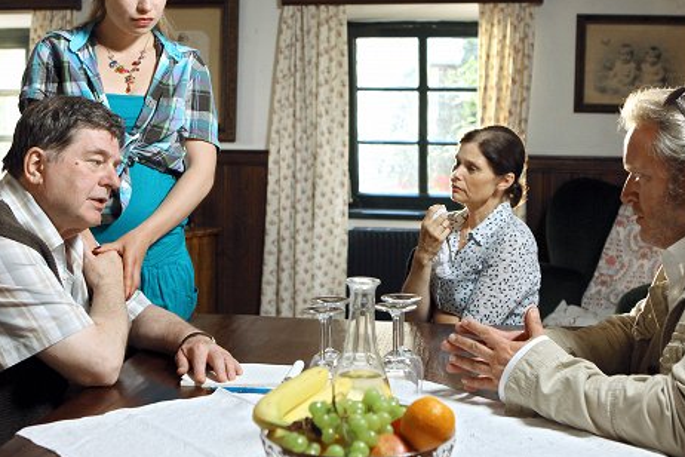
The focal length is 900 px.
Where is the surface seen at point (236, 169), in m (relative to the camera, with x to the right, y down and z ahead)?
(-0.68, -0.37, 5.72)

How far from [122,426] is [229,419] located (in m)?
0.16

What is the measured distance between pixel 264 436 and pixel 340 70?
15.1 feet

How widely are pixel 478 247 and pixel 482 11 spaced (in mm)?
2772

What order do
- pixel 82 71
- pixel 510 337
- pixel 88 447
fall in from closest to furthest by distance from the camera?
pixel 88 447, pixel 510 337, pixel 82 71

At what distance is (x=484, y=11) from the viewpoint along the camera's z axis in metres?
5.28

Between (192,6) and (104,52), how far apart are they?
3.62 metres

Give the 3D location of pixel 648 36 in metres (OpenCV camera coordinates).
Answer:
(1.78, -1.11, 5.13)

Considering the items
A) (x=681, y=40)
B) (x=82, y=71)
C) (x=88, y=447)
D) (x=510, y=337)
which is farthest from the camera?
(x=681, y=40)

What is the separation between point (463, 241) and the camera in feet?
9.82

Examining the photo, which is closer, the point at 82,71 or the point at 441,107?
the point at 82,71

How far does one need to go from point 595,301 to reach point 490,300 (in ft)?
5.50

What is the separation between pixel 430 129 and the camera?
19.3 feet

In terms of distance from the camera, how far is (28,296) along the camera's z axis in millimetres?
1536

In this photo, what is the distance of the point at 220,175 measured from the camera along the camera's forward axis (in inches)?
226

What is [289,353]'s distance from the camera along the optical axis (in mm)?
1865

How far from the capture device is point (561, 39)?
17.2ft

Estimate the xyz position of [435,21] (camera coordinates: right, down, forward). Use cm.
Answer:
(61, -136, 581)

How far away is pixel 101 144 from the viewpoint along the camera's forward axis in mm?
1767

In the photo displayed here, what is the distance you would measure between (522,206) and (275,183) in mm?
1535

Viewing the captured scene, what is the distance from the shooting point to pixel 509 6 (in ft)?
17.1

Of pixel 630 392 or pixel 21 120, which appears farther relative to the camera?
pixel 21 120
